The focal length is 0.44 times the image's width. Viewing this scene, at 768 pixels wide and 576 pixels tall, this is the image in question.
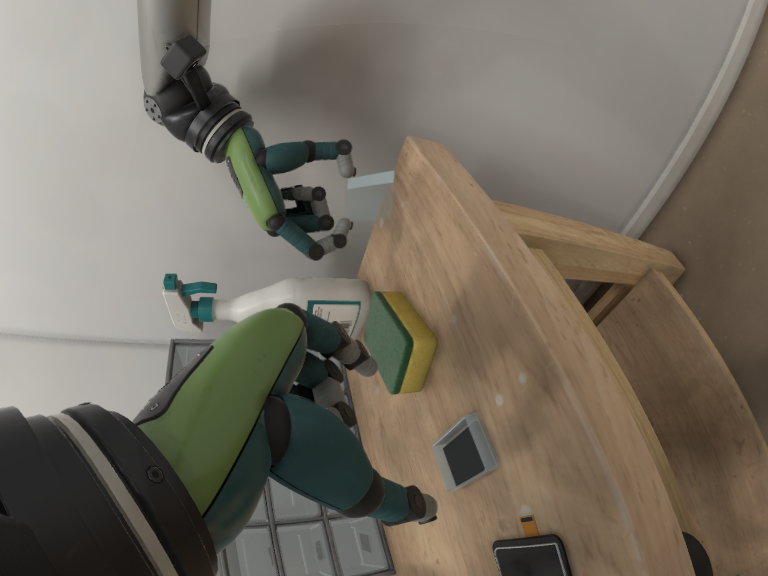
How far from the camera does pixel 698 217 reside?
578 millimetres

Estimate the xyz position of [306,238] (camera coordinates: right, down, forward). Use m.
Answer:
(-0.069, -0.044, 0.294)

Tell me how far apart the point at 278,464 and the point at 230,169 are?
0.895 feet

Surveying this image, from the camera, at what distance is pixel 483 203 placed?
28.1cm

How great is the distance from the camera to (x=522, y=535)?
169 mm

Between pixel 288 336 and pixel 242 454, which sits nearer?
pixel 242 454

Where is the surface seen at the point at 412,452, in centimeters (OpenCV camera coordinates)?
(3.0, 17.1, 32.2)

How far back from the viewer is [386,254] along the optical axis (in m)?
0.402

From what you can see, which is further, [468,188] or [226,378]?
[468,188]

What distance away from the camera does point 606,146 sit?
519mm

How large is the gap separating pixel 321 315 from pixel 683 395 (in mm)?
679

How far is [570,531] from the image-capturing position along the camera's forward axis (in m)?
0.136

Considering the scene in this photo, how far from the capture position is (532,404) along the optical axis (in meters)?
0.181

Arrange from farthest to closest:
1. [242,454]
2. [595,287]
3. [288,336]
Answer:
[595,287]
[288,336]
[242,454]

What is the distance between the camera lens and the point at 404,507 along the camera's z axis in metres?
0.119

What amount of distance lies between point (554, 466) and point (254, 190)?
0.302 meters

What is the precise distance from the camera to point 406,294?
1.143 ft

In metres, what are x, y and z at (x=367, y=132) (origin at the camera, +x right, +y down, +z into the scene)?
(-0.022, -0.211, 0.424)

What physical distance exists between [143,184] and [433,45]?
1.427ft

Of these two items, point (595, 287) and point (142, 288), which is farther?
point (595, 287)

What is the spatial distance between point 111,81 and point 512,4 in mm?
518

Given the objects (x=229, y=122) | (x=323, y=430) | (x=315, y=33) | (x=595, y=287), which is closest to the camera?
(x=323, y=430)

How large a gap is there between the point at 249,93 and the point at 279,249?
262 mm
